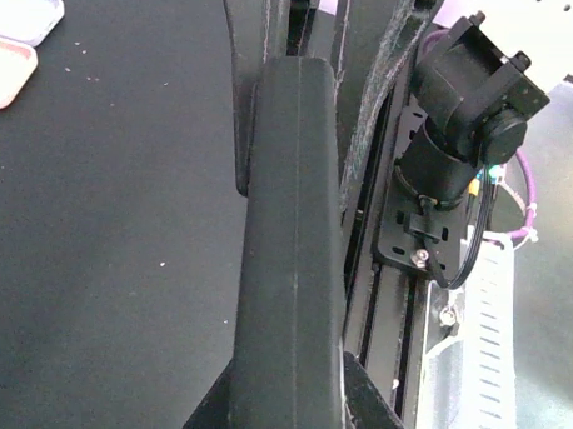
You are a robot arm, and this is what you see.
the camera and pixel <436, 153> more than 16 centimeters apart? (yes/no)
yes

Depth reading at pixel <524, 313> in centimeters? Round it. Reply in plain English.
39 centimeters from the camera.

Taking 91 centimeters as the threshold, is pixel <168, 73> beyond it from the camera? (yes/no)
no

